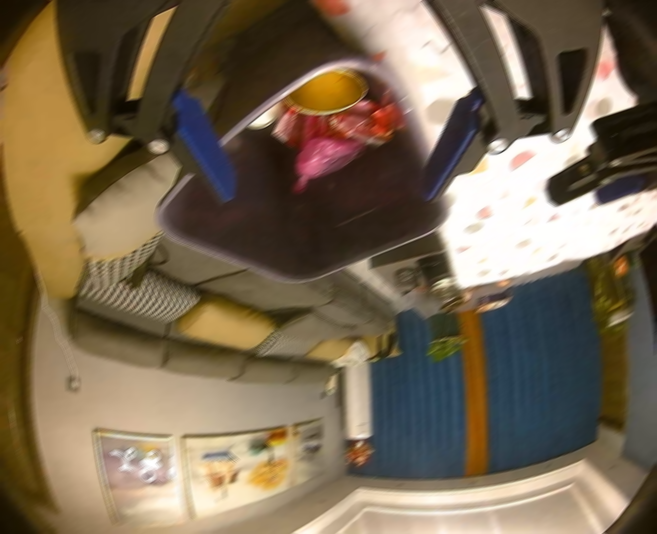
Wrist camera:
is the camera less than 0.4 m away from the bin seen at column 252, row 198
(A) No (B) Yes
B
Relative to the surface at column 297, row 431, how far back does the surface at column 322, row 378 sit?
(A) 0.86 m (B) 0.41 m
B
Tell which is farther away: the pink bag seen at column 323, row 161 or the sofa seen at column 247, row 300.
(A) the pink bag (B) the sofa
B
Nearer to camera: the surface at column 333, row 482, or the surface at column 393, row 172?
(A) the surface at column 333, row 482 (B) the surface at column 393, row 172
B
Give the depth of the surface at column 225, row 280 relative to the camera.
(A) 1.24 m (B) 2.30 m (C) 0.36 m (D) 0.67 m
A
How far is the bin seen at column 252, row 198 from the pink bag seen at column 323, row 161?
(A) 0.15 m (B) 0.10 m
B
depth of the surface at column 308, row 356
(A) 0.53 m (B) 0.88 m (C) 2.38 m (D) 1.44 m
C
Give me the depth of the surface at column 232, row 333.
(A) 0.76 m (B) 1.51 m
B
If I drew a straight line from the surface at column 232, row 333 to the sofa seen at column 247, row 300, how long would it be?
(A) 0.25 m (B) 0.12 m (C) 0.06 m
A
